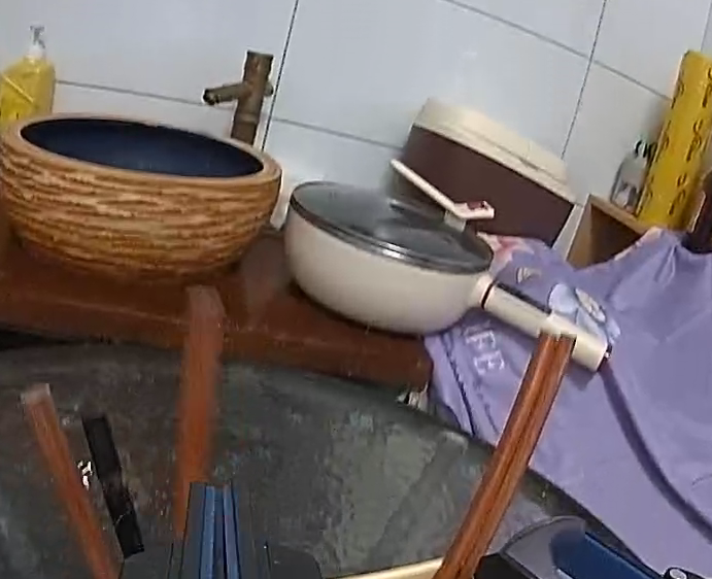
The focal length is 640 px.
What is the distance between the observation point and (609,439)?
0.764 metres

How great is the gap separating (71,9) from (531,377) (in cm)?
100.5

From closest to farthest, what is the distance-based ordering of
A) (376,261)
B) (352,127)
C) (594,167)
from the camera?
(376,261) → (352,127) → (594,167)

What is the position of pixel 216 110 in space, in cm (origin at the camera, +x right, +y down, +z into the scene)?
(-23.4, -31.6, 106.0)

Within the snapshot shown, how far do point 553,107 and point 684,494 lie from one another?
79.3cm

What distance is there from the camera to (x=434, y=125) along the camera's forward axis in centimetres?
99.2

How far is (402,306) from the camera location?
777 mm

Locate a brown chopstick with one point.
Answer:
(198, 384)

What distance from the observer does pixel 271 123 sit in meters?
1.093

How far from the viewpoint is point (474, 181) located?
3.146 feet

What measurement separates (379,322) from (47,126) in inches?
21.93

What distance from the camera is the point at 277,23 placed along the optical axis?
1025mm

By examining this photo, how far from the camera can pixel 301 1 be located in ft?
3.345

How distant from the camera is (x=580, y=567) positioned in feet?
0.641

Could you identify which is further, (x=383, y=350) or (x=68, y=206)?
(x=383, y=350)

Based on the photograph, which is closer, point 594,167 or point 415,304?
point 415,304

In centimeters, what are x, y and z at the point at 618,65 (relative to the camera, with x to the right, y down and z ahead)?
(57.4, -47.0, 120.2)

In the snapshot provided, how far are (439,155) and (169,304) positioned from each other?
0.491 m
